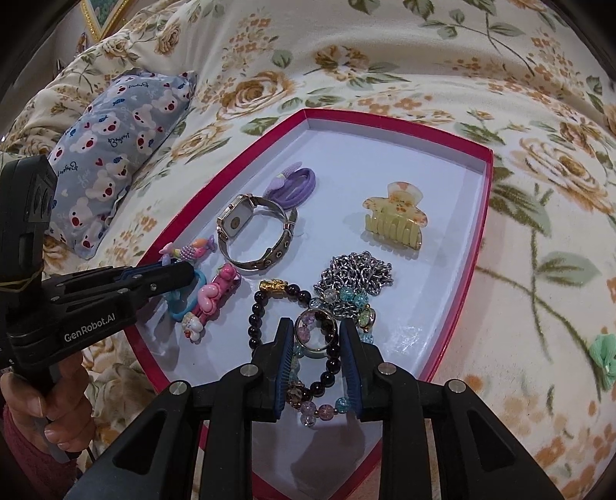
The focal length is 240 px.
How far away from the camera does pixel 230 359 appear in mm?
128

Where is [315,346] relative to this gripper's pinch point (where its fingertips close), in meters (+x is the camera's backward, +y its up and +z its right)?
(0.010, -0.007, 0.001)

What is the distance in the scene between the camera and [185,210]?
0.569 ft

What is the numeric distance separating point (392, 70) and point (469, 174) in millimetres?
288

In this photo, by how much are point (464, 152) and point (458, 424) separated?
0.657 feet

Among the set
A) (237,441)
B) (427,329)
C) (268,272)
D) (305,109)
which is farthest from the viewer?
(305,109)

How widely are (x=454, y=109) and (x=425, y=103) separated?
4.0 cm

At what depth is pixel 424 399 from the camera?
6.4 centimetres

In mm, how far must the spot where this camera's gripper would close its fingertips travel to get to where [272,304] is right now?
30

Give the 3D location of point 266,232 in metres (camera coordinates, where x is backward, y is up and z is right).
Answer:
(-0.169, 0.023, -0.033)

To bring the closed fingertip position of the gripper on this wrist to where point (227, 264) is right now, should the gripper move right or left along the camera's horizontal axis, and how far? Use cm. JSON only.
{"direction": "left", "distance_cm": 5.6}

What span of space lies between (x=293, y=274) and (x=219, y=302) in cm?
5.4

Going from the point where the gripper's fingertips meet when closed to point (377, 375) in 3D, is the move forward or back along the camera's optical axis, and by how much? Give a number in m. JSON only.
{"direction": "back", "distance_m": 0.058}

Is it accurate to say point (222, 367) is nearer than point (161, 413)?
No

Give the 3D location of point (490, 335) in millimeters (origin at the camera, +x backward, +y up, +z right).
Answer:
(-95, -38, 95)

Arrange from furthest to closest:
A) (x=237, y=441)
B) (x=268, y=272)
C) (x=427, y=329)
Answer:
(x=268, y=272) → (x=427, y=329) → (x=237, y=441)

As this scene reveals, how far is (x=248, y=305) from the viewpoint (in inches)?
5.62

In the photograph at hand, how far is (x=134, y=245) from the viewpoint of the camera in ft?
0.858

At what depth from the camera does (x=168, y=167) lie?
35.3 cm

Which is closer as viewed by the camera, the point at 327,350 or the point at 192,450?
the point at 192,450

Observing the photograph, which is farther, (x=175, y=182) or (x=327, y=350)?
(x=175, y=182)

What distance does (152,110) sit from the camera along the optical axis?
370 millimetres

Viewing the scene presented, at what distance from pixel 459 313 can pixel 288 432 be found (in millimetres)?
102

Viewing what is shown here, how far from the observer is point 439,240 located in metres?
0.136

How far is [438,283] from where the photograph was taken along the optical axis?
12.3 cm

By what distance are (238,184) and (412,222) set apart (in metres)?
0.153

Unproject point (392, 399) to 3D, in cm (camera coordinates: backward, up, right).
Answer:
(-6.0, -4.1, 2.4)
